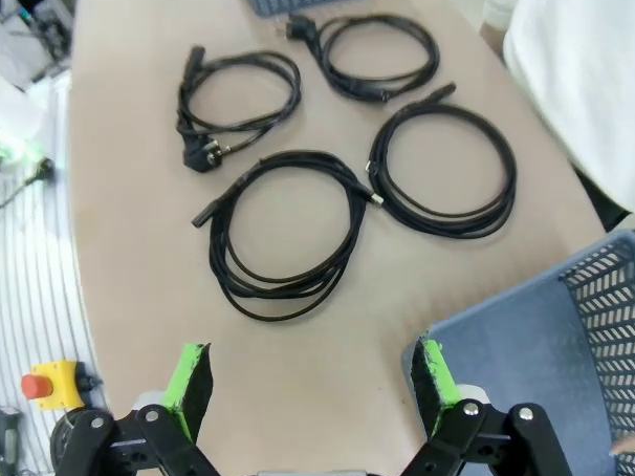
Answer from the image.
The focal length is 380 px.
Pixel x=110, y=73 has a depth from the camera of 0.48 m.
The real-world distance between pixel x=358, y=387 and pixel x=316, y=155 is approximately 0.24 m.
The depth of pixel x=105, y=122 is 0.45 m.
Along the camera's viewing axis, pixel x=358, y=387 is 0.34 m out.
The distance separating pixel x=567, y=408 and pixel x=105, y=122 is roughly 0.67 m.
Seen from the camera, of pixel x=567, y=408 and pixel x=311, y=26 the further one is pixel x=311, y=26.
In camera coordinates, pixel x=434, y=235 has a depth of 0.37 m.
